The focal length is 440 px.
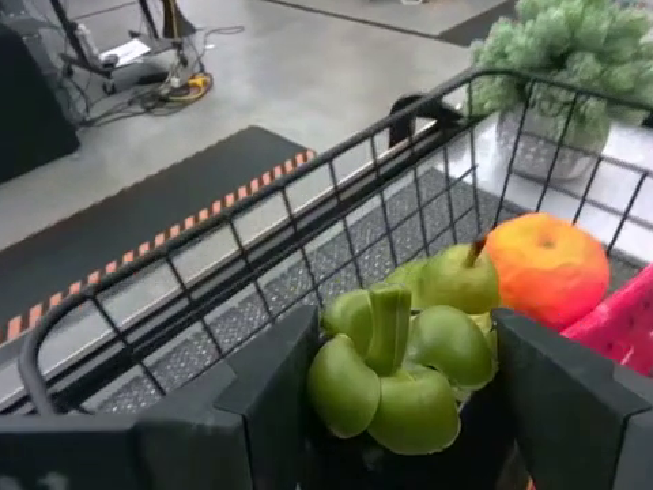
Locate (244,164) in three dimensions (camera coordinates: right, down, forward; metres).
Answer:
(-0.361, -0.360, 2.008)

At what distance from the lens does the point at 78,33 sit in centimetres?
281.2

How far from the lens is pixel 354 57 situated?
2776mm

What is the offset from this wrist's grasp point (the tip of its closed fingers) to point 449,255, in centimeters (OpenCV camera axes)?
(3.5, -1.6, 8.3)

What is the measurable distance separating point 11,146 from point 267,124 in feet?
3.981

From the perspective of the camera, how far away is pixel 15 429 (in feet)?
0.122

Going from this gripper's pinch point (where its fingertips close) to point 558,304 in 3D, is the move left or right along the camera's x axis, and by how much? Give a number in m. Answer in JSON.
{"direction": "right", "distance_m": 0.102}

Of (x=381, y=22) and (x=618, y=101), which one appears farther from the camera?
(x=381, y=22)

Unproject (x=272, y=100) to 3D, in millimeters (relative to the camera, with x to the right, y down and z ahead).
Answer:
(-290, -799, 2469)

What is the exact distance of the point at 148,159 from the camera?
7.100ft

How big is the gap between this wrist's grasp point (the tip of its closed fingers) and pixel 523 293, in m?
0.149

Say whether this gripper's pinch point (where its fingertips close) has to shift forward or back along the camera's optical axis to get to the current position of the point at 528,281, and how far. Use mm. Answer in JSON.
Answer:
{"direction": "forward", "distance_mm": 120}

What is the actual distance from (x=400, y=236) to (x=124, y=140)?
2.333 metres

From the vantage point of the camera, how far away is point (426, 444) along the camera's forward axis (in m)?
0.087

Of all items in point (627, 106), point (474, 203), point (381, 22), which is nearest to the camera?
point (627, 106)

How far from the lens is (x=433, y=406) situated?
0.284 feet

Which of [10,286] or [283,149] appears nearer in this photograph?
[10,286]

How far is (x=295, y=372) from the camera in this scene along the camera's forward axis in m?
0.086

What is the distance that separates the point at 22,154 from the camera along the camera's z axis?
89.47 inches

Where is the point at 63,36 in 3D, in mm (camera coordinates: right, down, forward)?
(-1654, -1320, 2929)

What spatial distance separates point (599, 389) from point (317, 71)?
9.288ft

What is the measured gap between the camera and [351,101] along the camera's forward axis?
2.339 metres

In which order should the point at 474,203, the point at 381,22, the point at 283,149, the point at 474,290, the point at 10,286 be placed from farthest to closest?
the point at 381,22, the point at 283,149, the point at 10,286, the point at 474,203, the point at 474,290

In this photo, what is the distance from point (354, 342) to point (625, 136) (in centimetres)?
44.6

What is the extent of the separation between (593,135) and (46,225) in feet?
6.829

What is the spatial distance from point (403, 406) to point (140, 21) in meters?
3.785

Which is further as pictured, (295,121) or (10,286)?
(295,121)
